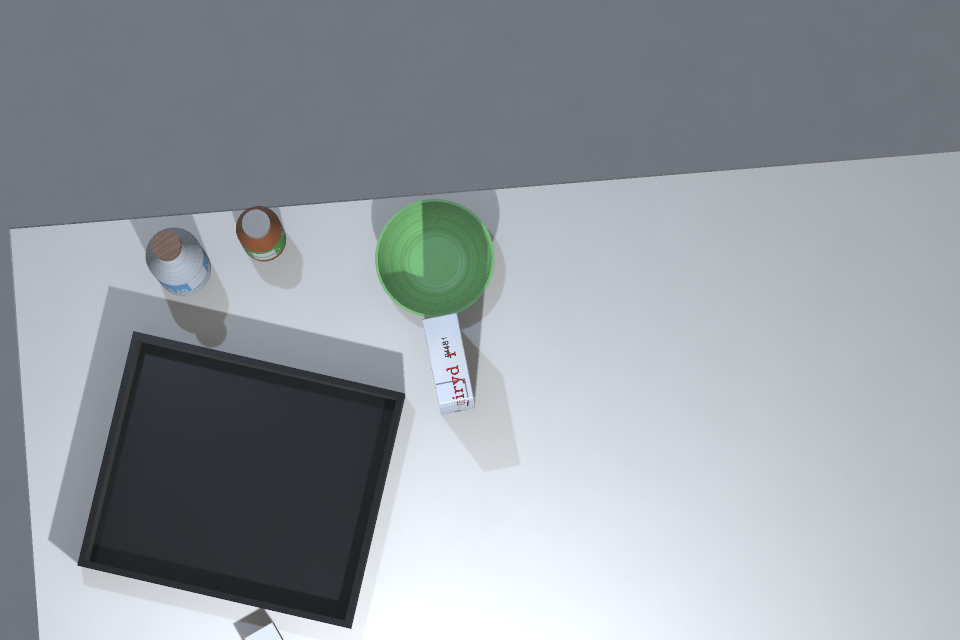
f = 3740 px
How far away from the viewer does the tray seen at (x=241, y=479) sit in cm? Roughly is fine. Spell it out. Four hundred ten centimetres
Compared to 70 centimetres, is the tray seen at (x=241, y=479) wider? No
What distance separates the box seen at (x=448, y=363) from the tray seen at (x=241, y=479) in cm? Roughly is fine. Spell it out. Thirty centimetres
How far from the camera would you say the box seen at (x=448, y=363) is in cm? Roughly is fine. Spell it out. Three hundred ninety-five centimetres
